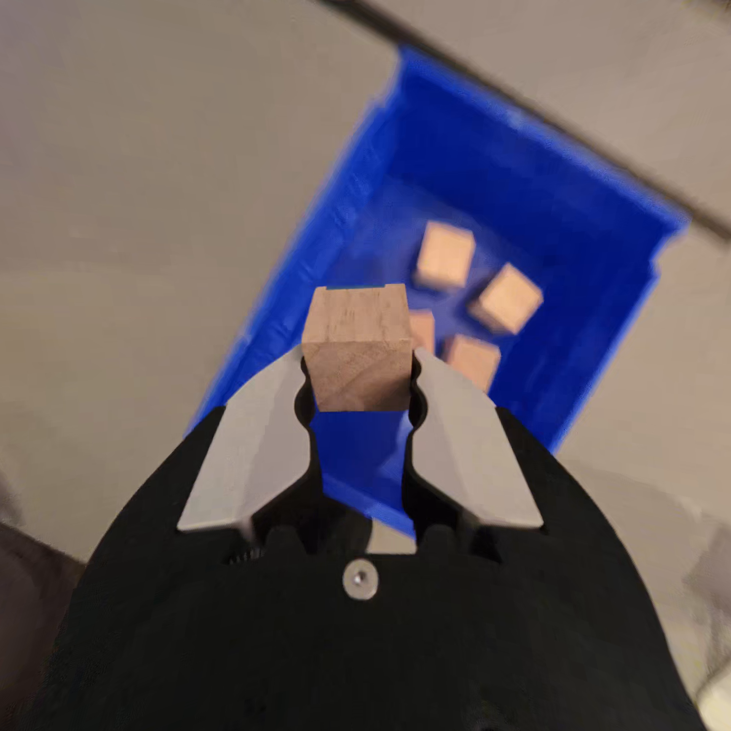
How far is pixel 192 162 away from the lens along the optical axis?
0.283 meters

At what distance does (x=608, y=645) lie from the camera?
0.046 metres

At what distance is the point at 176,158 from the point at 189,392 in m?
0.217

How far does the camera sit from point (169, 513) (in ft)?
0.210

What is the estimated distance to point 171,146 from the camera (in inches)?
11.08

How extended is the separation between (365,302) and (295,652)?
3.99 inches

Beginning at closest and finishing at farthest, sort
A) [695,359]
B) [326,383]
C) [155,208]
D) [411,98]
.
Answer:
1. [326,383]
2. [411,98]
3. [155,208]
4. [695,359]

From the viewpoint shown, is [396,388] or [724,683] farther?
[724,683]

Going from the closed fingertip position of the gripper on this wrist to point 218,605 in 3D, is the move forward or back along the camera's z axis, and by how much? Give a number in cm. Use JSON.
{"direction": "back", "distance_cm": 9.8}

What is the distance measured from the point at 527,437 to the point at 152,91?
408 millimetres

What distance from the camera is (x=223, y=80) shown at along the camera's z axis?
0.280m

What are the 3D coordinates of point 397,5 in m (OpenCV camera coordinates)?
(0.029, -0.330, 0.281)

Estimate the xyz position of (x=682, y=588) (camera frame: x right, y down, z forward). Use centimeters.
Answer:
(36.6, 25.8, 35.4)

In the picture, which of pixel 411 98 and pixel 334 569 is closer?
pixel 334 569

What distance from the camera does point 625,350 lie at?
0.993ft

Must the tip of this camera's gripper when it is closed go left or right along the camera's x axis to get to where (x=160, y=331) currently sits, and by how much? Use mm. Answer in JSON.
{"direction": "left", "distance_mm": 193}

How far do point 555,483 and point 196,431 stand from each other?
92 millimetres

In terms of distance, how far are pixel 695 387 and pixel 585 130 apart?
0.895ft

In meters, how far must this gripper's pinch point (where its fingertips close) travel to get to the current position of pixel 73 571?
0.417

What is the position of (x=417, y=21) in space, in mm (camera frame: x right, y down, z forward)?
(47, -317, 282)

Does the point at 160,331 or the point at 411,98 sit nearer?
the point at 411,98

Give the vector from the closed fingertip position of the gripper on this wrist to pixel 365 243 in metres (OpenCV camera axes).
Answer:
(0.001, -0.108, 0.142)

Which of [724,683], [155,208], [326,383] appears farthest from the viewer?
[724,683]

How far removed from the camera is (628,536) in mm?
315

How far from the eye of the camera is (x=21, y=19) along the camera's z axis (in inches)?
10.71

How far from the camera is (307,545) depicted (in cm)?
28.9

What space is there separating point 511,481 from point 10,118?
1.570 ft
